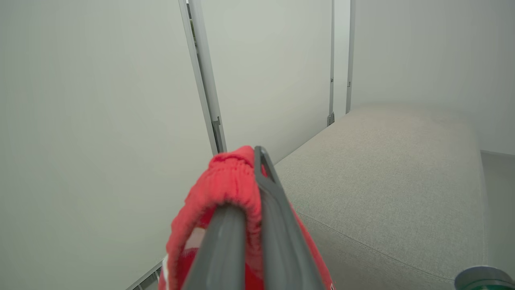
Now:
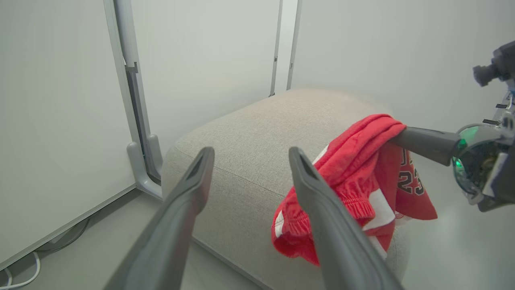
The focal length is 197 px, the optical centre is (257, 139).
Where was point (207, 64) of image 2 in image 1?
[270, 103]
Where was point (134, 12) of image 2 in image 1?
[216, 79]
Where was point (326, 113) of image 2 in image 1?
[395, 146]
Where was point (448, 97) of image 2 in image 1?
out of view
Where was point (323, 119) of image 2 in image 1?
[394, 155]
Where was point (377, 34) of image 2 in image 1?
[445, 44]
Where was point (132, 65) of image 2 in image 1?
[215, 119]
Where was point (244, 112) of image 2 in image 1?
[311, 150]
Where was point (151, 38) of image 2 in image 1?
[228, 95]
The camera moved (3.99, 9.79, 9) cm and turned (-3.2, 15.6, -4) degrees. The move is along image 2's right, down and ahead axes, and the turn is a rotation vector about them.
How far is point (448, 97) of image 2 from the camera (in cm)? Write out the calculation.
Match in image 1: out of view, so can't triangulate
Depth by eye ≈ 101.0 cm
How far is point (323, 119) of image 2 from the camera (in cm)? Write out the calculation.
Match in image 1: (394, 155)
Lens distortion: small
Without the rotation = (394, 155) rotated by (3.2, -15.6, 4) degrees = (325, 149)
Parallax in y = 149 - 119 = 30 px
Pixels from centre = 149 - 139 = 10 px
Depth = (focal length · move down - pixels from centre · move ahead) / parallax = (197 · 9.79 - 10 · 9) / 30 = (1928.63 - 90) / 30 = 1838.63 / 30 = 61.3 cm
